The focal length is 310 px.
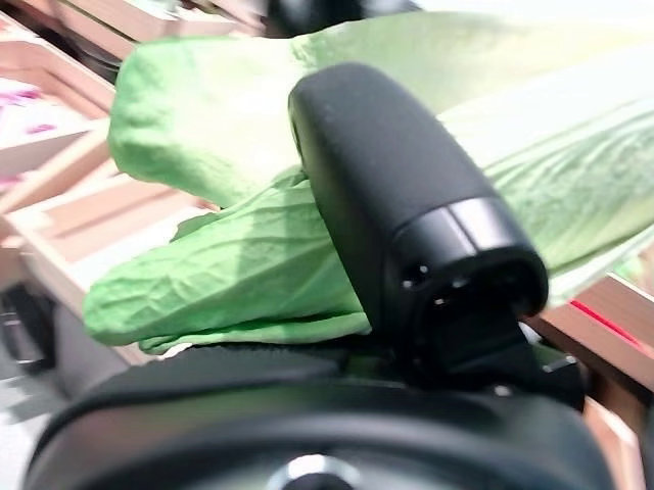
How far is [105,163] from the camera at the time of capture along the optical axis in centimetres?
57.7

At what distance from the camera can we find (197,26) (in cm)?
66.9

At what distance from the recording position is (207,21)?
683 millimetres

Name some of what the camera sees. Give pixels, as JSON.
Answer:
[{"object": "leaves", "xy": [225, 276]}]

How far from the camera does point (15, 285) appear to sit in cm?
54.1
